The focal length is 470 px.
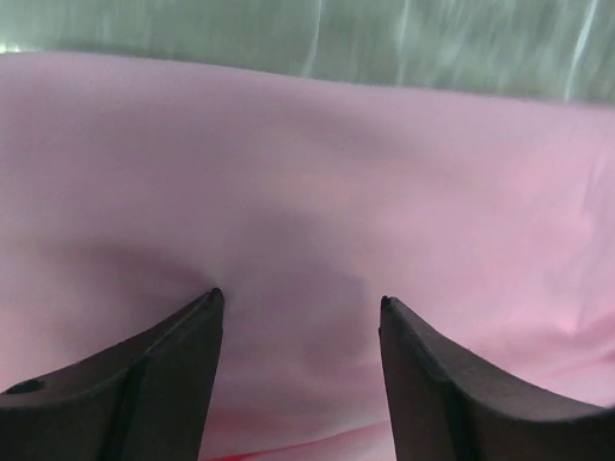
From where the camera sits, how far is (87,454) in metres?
0.06

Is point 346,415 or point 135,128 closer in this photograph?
point 135,128

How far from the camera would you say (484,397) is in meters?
0.07

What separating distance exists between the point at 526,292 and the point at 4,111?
8.21 inches

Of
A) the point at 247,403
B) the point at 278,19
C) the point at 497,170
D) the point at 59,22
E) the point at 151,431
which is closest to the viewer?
the point at 151,431

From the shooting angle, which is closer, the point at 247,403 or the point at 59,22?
the point at 59,22

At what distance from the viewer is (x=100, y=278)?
13.6cm

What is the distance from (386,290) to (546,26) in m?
0.12

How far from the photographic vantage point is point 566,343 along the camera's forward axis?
233 millimetres

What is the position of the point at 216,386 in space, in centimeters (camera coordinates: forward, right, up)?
(15.8, -3.1, -5.3)

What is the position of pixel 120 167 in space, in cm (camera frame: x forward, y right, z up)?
(13.1, -5.2, 1.7)

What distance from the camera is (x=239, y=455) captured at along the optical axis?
0.556 feet

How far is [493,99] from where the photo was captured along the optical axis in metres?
0.18

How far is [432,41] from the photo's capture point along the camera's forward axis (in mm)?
166

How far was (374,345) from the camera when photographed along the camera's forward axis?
0.596 feet

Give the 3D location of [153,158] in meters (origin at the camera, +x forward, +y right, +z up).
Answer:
(0.134, -0.044, 0.020)

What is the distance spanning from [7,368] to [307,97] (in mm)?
118

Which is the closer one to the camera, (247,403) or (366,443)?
(247,403)

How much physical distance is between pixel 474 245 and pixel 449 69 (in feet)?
0.23

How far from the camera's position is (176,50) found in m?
0.13

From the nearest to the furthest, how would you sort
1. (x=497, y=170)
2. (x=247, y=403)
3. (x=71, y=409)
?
1. (x=71, y=409)
2. (x=247, y=403)
3. (x=497, y=170)

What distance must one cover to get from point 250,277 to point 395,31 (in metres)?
0.10

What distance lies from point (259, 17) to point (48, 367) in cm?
11.9
